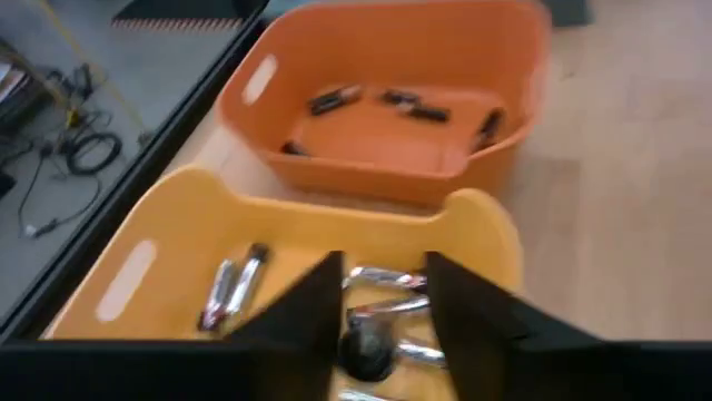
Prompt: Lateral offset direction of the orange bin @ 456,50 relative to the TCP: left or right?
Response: right

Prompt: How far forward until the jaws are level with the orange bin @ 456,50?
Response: 21.0 centimeters

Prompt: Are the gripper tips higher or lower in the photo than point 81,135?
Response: lower

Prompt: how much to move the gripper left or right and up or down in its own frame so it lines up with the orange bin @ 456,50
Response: right by 6.6 centimeters, up by 7.2 centimeters

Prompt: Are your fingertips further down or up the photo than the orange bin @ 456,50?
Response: down

